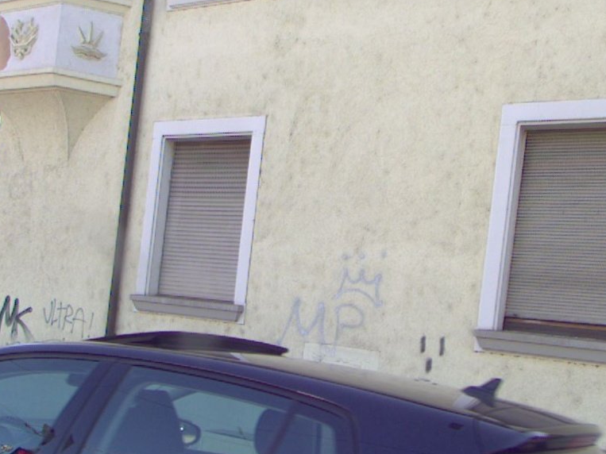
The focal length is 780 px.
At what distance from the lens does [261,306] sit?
7997mm

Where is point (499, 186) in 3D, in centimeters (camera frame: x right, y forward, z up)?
(170, 696, 33)

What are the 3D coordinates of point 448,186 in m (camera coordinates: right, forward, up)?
(1.30, 7.20, 0.33)

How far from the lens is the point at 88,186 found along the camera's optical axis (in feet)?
31.3

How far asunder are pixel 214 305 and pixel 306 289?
105 cm

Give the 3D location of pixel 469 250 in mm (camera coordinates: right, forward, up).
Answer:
(1473, 6991, -206)

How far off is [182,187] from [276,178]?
1.39m

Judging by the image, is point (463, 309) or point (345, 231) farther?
point (345, 231)

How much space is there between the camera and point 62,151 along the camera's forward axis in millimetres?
9837

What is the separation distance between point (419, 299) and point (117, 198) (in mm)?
3985

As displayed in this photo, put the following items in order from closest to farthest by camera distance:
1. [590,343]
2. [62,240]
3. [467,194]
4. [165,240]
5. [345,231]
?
[590,343] < [467,194] < [345,231] < [165,240] < [62,240]

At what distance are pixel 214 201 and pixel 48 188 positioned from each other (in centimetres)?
249

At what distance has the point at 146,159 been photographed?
911 centimetres

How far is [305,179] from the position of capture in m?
7.98

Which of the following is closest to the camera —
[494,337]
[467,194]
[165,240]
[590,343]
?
[590,343]

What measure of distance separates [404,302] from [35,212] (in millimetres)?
5208

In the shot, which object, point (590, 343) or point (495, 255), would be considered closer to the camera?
point (590, 343)

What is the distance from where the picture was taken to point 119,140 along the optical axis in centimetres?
940

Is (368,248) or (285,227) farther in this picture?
(285,227)

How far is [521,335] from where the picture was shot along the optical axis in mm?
6513

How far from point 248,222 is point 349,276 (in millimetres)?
1338

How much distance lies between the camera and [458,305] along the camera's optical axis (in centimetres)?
698

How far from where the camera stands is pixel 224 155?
28.9 feet
